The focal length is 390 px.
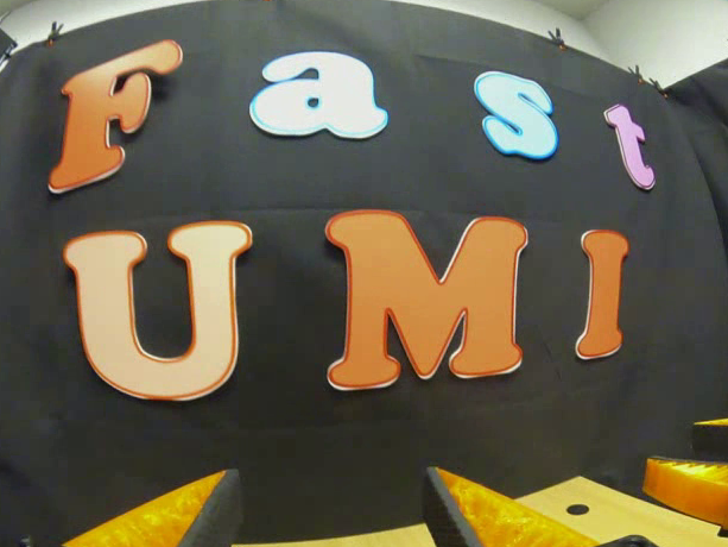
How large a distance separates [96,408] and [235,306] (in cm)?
27.2

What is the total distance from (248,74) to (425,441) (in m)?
0.69

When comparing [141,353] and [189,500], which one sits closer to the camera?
[189,500]

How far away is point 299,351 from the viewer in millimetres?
489

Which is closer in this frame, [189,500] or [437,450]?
[189,500]

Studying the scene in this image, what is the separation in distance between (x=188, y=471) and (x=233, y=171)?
483 millimetres

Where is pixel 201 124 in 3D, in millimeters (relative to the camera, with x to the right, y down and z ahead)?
(-221, -248, 466)

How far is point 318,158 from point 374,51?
0.827 feet

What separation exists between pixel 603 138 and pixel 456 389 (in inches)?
24.96

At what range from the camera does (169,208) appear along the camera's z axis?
0.46m

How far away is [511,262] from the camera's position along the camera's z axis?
549 mm

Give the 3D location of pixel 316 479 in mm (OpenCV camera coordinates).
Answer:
(-66, 342, 479)

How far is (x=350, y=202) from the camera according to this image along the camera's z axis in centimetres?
51.0

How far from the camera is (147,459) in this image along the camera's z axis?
41.2 cm

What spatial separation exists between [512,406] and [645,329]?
0.41 metres

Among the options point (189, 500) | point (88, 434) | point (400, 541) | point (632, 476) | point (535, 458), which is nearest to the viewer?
point (189, 500)

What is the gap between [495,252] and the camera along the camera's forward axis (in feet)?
1.78

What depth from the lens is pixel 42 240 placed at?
0.41 m

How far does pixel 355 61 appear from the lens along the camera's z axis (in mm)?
519

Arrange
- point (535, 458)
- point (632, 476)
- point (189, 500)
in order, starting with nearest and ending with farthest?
1. point (189, 500)
2. point (535, 458)
3. point (632, 476)

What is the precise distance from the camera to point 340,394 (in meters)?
0.50

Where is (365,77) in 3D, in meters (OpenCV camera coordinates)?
(0.009, -0.345, 0.518)
